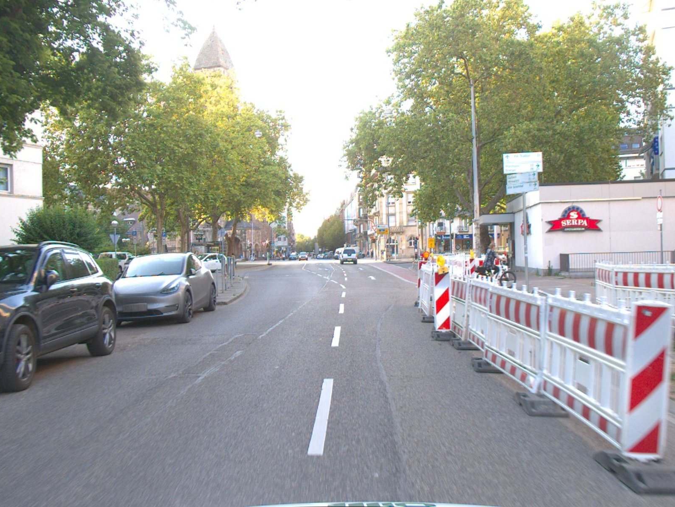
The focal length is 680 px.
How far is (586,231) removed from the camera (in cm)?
3403

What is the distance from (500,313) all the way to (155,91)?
11397 mm

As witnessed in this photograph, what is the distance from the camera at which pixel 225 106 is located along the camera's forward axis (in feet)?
234

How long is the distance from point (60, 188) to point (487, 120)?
41039 millimetres

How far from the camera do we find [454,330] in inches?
483

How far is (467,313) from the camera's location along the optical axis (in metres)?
11.3

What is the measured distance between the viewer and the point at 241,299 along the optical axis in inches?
949

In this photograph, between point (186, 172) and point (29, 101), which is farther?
point (186, 172)

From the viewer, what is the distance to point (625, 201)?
33821mm

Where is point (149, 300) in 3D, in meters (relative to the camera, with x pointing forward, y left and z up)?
(15.10, 4.16, -0.98)

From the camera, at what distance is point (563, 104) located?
137 feet

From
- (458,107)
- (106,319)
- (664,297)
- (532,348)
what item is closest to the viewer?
(532,348)

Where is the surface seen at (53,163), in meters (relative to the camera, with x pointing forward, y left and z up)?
(56.34, 23.35, 7.03)

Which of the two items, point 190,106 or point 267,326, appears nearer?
point 267,326

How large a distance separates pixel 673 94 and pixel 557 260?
23.0 metres

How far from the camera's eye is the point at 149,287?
15.4 m

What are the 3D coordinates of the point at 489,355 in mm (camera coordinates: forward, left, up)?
(9057, -2026, -1298)

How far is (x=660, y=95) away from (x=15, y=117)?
4203 centimetres

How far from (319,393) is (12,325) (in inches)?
138

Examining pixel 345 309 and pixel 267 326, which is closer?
pixel 267 326

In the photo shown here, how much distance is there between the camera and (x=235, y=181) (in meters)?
65.5

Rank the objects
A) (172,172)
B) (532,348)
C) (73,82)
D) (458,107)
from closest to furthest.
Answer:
1. (532,348)
2. (73,82)
3. (458,107)
4. (172,172)

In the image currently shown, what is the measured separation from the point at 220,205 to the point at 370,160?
86.2 feet
